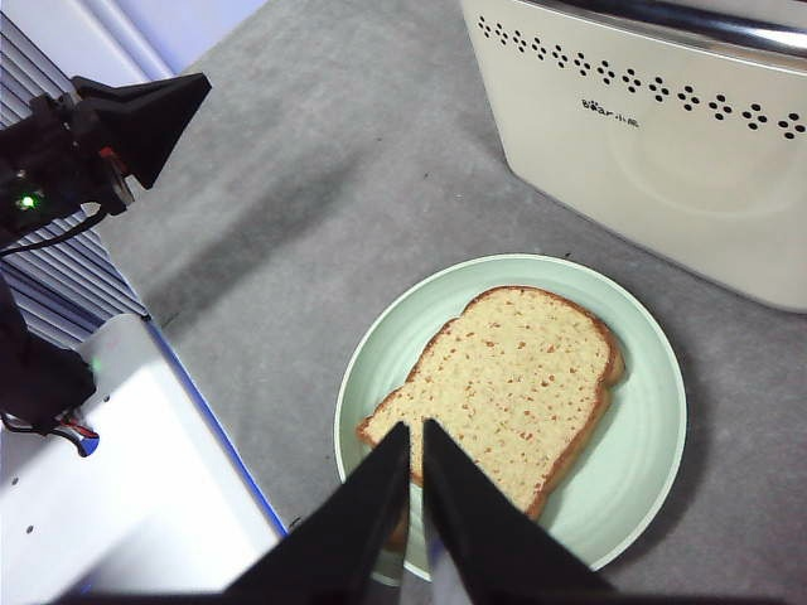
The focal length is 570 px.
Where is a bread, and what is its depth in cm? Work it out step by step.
Pixel: (513, 377)
Opposite edges: (425, 346), (581, 448)
Apparent span = √((581 - 425)² + (448 - 346)²) = 186 px
Actual span ≈ 11.0 cm
Distance = focal length × actual span / apparent span = 570 × 11.0 / 186 = 33.7 cm
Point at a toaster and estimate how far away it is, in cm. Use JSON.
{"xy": [653, 116], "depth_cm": 25.5}
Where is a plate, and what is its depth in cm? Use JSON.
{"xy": [618, 484], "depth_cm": 30.1}
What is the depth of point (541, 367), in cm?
32.4
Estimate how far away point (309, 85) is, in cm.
59.6
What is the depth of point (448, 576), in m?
0.09
